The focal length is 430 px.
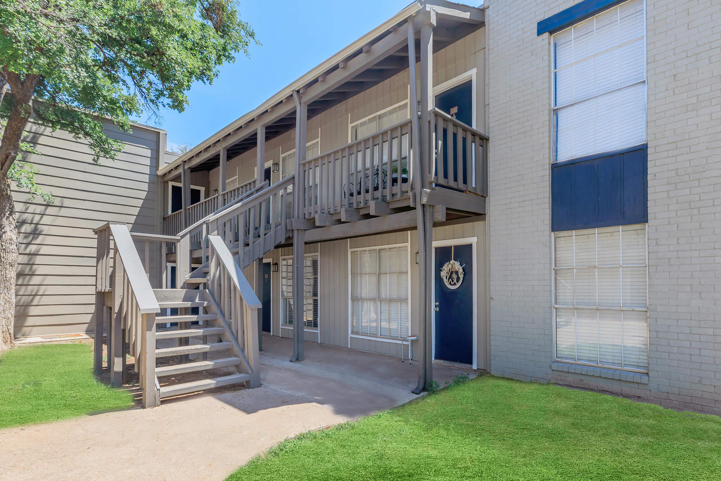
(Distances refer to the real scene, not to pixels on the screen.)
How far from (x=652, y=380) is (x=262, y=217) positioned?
6.11m

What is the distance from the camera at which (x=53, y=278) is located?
10.7 m

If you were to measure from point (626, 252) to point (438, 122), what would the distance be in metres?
2.84

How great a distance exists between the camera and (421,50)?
5719 mm

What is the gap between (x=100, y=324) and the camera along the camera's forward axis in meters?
6.46

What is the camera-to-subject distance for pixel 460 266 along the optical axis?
6.94m

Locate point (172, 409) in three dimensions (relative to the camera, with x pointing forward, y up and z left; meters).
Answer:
(4.65, -1.83, 2.03)

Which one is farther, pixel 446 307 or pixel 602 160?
pixel 446 307

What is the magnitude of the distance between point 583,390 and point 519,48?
189 inches

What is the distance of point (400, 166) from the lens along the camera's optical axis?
5.72 meters

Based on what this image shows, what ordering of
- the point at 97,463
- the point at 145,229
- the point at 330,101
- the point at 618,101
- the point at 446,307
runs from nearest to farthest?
the point at 97,463
the point at 618,101
the point at 446,307
the point at 330,101
the point at 145,229

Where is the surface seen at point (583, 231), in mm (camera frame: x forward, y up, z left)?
(5566, 119, -2885)

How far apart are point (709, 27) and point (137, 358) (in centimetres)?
742

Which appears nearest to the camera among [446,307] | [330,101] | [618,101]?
[618,101]

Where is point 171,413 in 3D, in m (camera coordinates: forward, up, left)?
(4.50, -1.81, 1.98)

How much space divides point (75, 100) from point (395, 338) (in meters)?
7.42

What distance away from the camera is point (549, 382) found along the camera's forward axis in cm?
569

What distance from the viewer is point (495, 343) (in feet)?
20.6

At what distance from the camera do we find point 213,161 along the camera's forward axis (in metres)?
13.2

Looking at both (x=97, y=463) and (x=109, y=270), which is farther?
(x=109, y=270)

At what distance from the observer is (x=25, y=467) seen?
127 inches

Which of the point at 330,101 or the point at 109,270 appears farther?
the point at 330,101

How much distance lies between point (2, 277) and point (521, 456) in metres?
10.2
